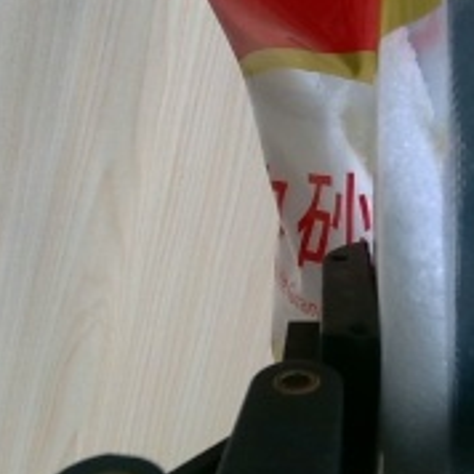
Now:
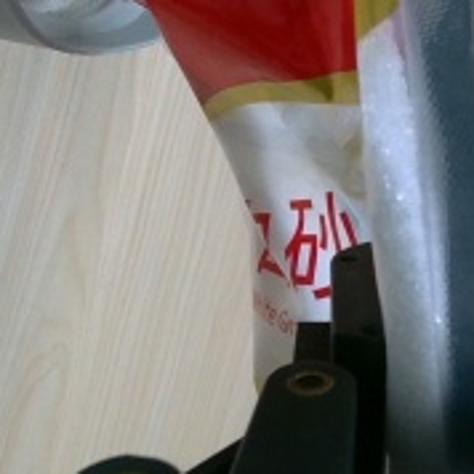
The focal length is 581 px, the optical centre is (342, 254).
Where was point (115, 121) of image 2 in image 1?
[150, 71]
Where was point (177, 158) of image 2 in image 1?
[210, 112]
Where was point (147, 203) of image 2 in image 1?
[182, 158]
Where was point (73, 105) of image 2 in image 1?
[107, 54]
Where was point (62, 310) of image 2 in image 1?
[103, 267]
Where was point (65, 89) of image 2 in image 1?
[99, 37]
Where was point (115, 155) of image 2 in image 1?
[150, 108]
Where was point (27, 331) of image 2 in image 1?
[70, 288]
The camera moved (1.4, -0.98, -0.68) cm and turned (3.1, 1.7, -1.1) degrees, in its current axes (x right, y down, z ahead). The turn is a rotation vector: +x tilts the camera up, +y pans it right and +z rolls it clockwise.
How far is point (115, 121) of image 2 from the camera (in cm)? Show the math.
Match in image 1: (150, 71)
Lens distortion: small
With the camera's turn undone = (150, 71) rotated by (-3.1, -1.7, 1.1) degrees = (137, 100)
Shift in x = 137 − 115 = 22 px
Pixels from centre = 137 − 342 = -205 px
Depth = (focal length × move right − pixels from centre × move ahead) ÷ shift = (581 × 1.4 − (-205) × (-0.68)) ÷ 22 = (813.4 − 139.4) ÷ 22 = 674 ÷ 22 = 30.6 cm
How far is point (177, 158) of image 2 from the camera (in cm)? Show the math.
Match in image 1: (210, 112)
Lens distortion: small
With the camera's turn undone = (210, 112) rotated by (-3.1, -1.7, 1.1) degrees = (196, 141)
Shift in x = 196 − 177 = 19 px
Pixels from centre = 196 − 342 = -146 px
Depth = (focal length × move right − pixels from centre × move ahead) ÷ shift = (581 × 1.4 − (-146) × (-0.68)) ÷ 19 = (813.4 − 99.28) ÷ 19 = 714.12 ÷ 19 = 37.6 cm
